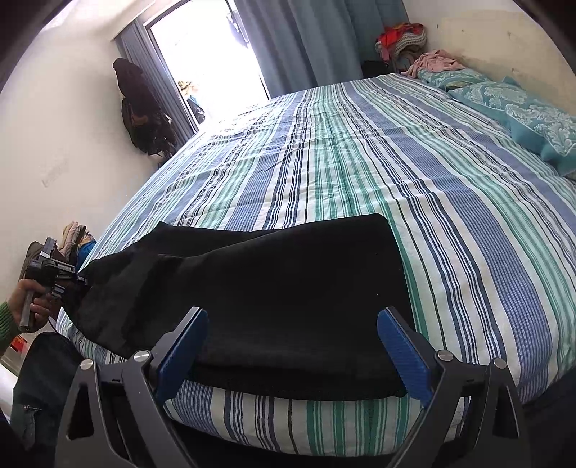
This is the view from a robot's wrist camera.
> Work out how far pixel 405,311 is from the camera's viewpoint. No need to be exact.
15 centimetres.
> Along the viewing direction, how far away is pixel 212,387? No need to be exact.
16 centimetres.
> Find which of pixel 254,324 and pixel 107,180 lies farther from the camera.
Pixel 107,180.
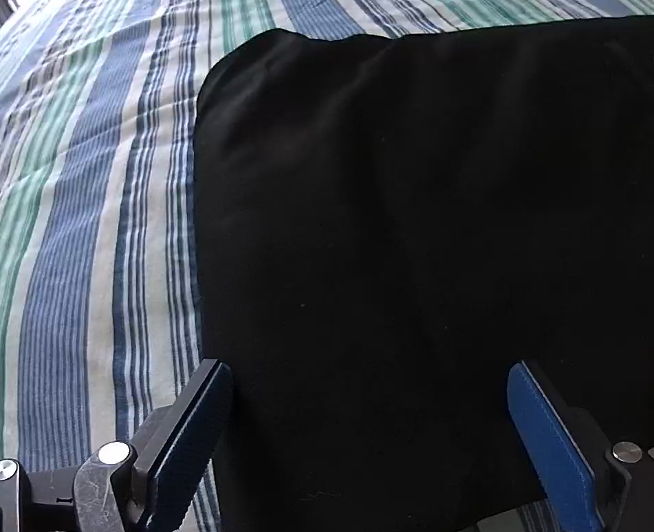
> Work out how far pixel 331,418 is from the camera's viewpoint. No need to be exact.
12 centimetres.
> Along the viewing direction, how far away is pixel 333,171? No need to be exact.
16 centimetres.
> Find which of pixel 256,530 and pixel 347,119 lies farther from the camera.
Pixel 347,119.
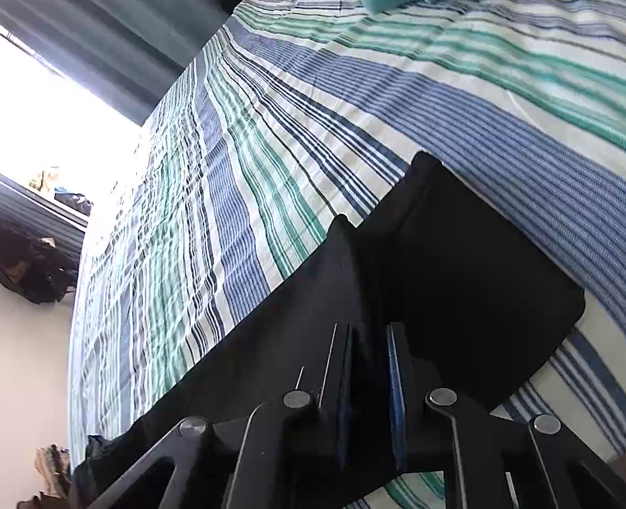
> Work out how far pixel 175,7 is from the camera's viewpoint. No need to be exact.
158 centimetres.
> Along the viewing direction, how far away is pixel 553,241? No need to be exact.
13 centimetres.
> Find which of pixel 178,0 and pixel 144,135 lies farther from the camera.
Pixel 178,0.
